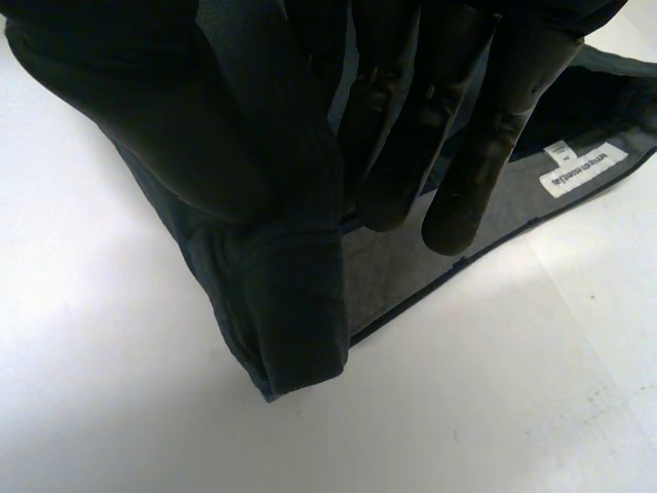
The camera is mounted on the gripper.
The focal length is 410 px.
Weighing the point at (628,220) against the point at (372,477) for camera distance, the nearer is the point at (372,477).
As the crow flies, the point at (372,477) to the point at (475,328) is 3.3 inches.
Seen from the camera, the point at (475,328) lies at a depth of 7.6 inches.
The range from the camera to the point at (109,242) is 6.5 inches.
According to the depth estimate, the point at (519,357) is 7.5 inches from the camera.
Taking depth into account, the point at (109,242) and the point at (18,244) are 1.3 inches apart.
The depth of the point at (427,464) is 6.1 inches.
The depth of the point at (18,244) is 6.2 inches.
